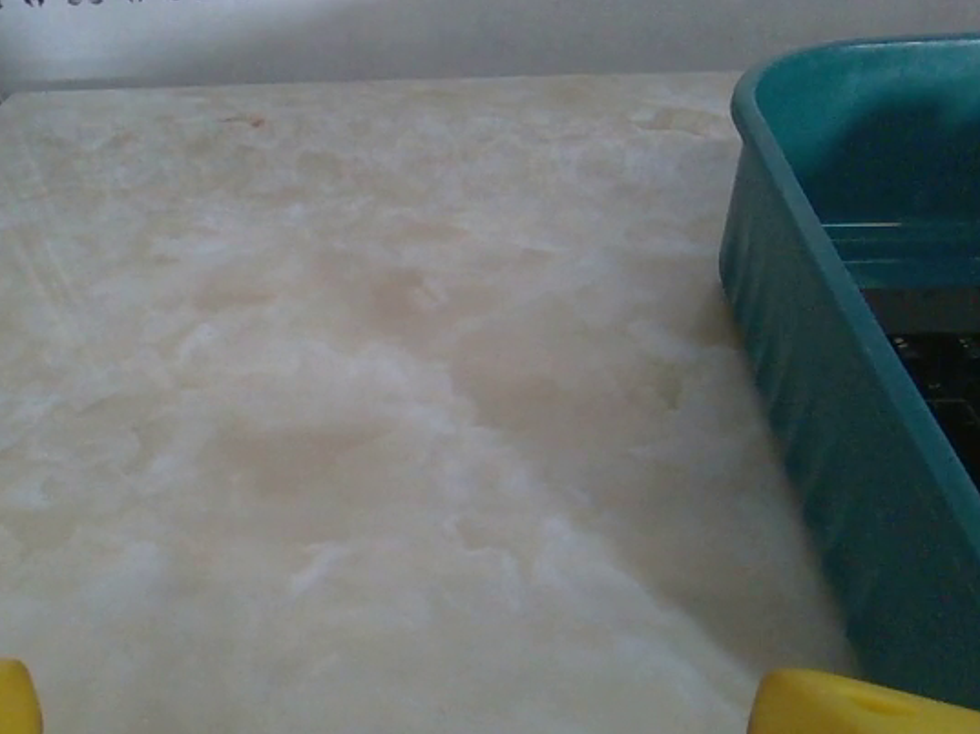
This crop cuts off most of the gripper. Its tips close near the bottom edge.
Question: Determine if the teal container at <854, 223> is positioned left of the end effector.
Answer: No.

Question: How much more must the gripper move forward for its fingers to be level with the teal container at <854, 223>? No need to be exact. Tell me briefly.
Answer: Roughly 194 mm.

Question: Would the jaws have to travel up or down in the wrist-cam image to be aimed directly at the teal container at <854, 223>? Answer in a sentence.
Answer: The answer is up.

